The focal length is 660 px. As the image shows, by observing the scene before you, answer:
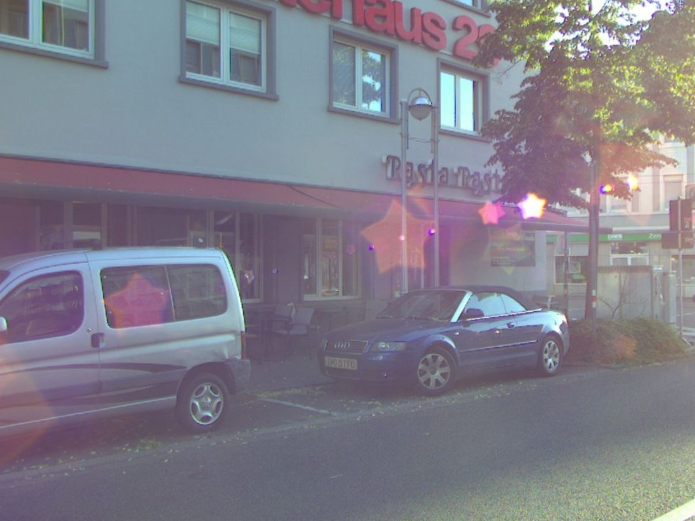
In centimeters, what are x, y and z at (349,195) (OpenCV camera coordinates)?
(2, -121, 1276)

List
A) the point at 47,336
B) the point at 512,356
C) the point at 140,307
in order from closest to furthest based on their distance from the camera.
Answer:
the point at 47,336
the point at 140,307
the point at 512,356

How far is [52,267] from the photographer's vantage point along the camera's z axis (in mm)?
5411

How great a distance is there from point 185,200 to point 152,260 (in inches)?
120

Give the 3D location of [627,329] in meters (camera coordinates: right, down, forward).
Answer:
(4.98, 1.18, 12.13)

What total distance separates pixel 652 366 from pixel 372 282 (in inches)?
221

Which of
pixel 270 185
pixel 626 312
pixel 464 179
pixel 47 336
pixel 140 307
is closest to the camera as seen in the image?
pixel 47 336

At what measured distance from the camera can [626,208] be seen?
135ft

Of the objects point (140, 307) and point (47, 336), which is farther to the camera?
point (140, 307)

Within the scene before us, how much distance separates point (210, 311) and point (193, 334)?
0.29m

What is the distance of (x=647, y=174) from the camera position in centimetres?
4084

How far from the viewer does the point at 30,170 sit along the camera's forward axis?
8.42m

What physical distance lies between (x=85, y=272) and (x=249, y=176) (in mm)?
6634

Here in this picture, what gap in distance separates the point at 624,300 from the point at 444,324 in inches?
300

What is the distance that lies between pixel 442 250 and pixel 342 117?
13.7 feet

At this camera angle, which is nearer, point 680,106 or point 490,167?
point 680,106

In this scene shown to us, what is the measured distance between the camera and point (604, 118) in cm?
1267

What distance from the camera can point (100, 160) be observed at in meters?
9.94

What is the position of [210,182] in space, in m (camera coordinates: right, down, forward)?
(-2.26, -1.22, 10.64)

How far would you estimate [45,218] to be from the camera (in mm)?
14361

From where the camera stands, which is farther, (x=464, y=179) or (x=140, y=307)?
(x=464, y=179)

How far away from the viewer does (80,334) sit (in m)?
5.42

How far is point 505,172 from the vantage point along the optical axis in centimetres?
1411
